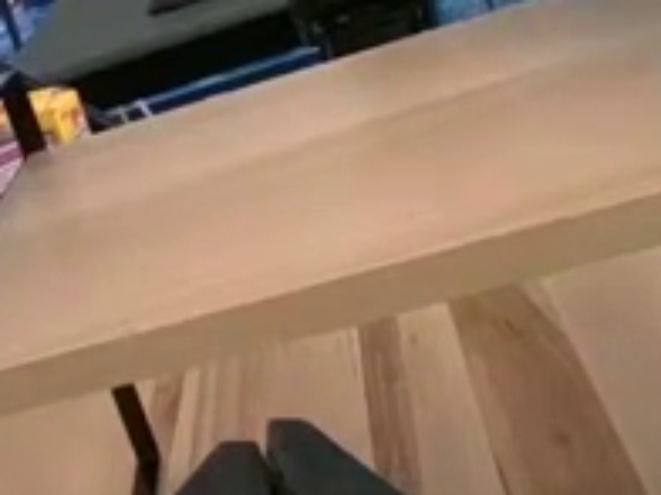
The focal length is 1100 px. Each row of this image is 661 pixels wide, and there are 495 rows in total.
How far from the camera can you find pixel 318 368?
0.52 meters

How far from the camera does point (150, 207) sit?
314 millimetres

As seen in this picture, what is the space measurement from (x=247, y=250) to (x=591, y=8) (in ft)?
0.56

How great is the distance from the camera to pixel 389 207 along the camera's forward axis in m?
0.26

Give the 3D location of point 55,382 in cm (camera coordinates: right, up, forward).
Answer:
(-6.0, -3.0, 23.4)

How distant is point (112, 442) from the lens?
50.2 centimetres

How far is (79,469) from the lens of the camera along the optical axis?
48.7 centimetres

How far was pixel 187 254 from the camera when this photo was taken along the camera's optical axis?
10.63 inches

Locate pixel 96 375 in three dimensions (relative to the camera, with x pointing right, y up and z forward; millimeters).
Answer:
(-51, -28, 234)

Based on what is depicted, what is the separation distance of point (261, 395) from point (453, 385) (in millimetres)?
90

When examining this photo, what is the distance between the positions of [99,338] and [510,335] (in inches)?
11.55

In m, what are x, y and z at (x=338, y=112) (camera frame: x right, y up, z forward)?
(0.001, 0.041, 0.341)

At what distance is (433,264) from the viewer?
0.742ft

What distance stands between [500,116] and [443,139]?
1.7 cm

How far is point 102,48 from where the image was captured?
108.6 cm

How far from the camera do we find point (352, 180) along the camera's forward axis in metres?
0.28
